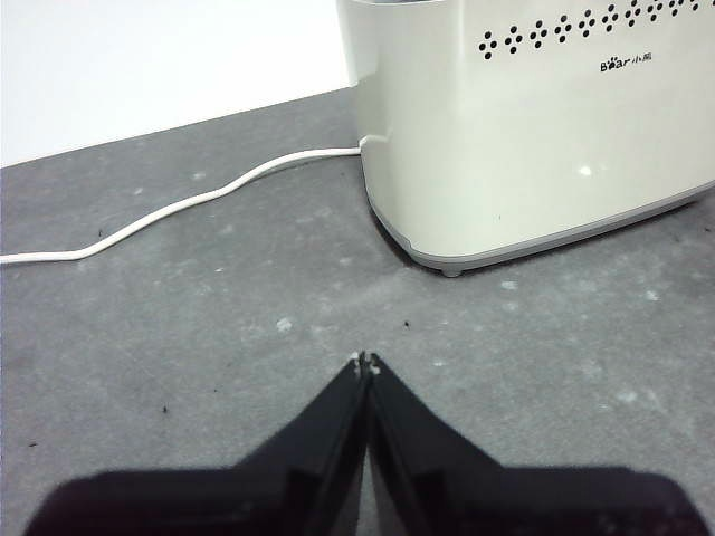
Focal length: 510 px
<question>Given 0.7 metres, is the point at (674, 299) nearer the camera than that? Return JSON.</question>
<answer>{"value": true}</answer>
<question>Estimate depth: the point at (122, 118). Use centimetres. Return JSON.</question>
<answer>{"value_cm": 68.2}</answer>
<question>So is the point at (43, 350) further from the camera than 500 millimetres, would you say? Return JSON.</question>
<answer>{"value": false}</answer>
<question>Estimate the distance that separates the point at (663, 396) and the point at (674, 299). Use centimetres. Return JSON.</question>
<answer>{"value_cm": 7.7}</answer>
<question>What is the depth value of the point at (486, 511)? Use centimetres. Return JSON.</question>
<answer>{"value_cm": 5.2}</answer>
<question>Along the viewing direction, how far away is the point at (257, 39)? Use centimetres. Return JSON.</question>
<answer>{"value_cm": 68.1}</answer>
